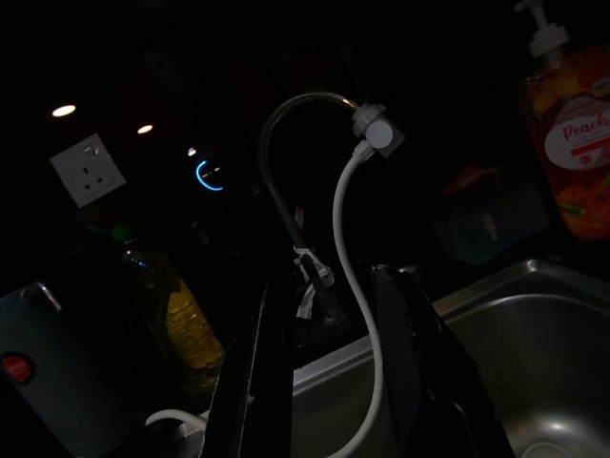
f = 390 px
What's the depth of pixel (x=159, y=332) in this frame? No need to be exact. Use a full sentence.
The estimated depth of pixel (x=159, y=332) from the camera is 53 cm.
Which of the two, the tap at (x=266, y=162) or pixel (x=576, y=130), is further from the camera? Use a full sentence.
Of the tap at (x=266, y=162) and pixel (x=576, y=130), the camera is farther from the tap at (x=266, y=162).
Compute the depth of pixel (x=469, y=169) in camera coordinates. No need to be exact. Use a full sentence.
The camera is separated from pixel (x=469, y=169) by 52 cm.
Depth-wise, pixel (x=568, y=138) or pixel (x=56, y=173): which comes first? Use a full sentence.
Measured from the camera, the closer of pixel (x=568, y=138) and pixel (x=56, y=173) is pixel (x=568, y=138).
Give me the direct distance from pixel (x=527, y=427) to the tap at (x=266, y=162). No need to be exact. Use a full sentence.
The tap at (x=266, y=162) lies at a distance from pixel (x=527, y=427) of about 45 cm.
